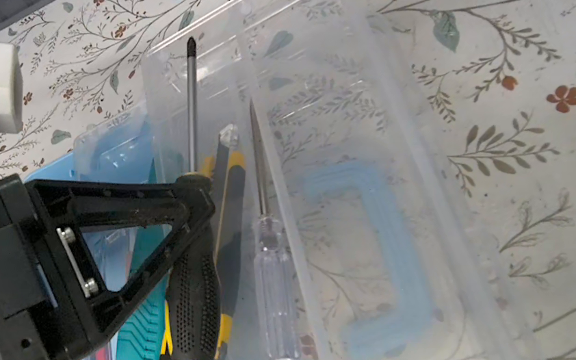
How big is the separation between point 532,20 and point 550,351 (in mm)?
204

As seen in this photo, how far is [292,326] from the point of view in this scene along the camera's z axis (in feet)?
0.667

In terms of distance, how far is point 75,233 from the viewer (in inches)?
6.59

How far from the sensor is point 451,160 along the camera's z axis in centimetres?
34.5

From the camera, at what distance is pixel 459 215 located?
0.324 metres

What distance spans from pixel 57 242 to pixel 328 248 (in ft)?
0.712

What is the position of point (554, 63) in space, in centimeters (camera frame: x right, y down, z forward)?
(15.9, -6.5, 35.3)

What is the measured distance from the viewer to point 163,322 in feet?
0.843

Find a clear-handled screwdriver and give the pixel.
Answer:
[276, 275]

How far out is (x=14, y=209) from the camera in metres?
0.142

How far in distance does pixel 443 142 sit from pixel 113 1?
0.411 metres

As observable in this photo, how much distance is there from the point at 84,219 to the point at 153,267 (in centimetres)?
3.6

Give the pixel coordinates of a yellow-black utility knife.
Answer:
(230, 219)

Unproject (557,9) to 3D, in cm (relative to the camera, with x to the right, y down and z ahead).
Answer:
(16.5, -10.0, 36.8)

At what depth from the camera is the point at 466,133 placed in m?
0.350

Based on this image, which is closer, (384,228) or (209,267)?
(209,267)

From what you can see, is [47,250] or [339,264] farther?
[339,264]

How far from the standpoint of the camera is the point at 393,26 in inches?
15.89

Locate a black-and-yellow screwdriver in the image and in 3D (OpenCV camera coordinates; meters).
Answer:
(194, 291), at (-0.043, 0.048, 0.204)

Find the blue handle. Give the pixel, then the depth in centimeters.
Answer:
[395,250], 32.8 centimeters

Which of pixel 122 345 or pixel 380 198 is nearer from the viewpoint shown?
pixel 122 345
